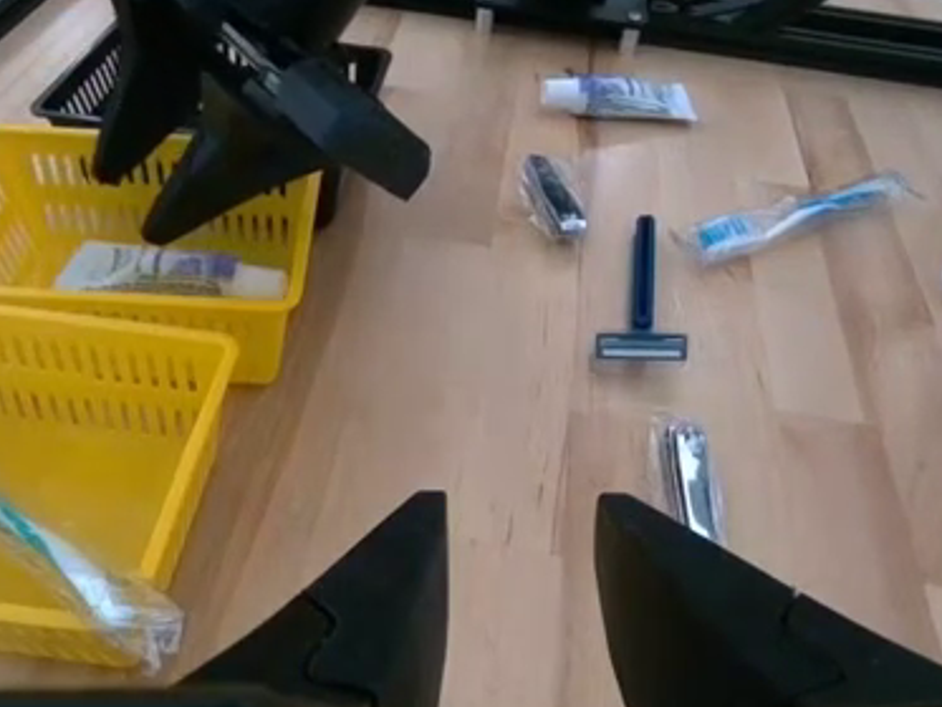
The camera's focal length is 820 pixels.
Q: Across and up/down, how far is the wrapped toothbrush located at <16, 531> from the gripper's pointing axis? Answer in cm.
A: 13.8 left, 6.4 down
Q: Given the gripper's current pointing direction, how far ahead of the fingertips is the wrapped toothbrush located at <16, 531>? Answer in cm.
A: 11.3
